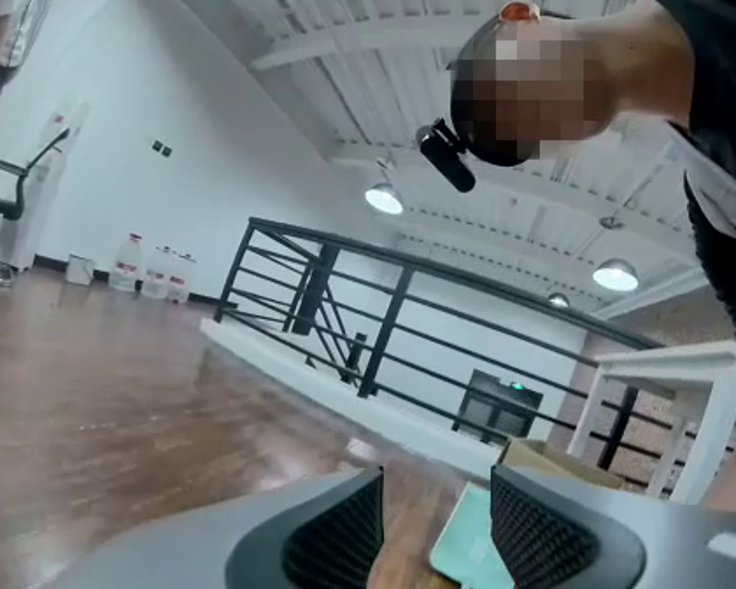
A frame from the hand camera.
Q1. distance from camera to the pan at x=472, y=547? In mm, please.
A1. 406

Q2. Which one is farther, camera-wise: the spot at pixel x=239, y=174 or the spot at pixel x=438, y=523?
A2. spot at pixel x=239, y=174

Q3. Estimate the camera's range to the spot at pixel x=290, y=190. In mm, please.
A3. 3701

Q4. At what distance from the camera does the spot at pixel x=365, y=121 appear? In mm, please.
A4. 3350

